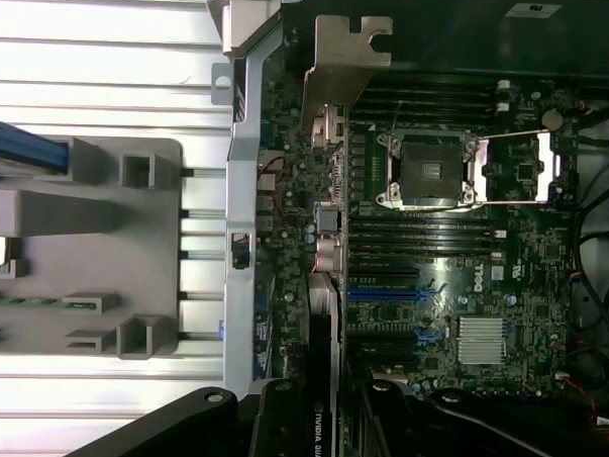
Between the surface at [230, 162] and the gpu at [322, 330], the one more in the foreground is the gpu at [322, 330].
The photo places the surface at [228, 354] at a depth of twenty-two centimetres.
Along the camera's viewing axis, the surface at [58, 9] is thirty-eight centimetres out.
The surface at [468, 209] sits thirty-seven centimetres from the camera.
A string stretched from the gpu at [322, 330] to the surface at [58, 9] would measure forty-two centimetres.
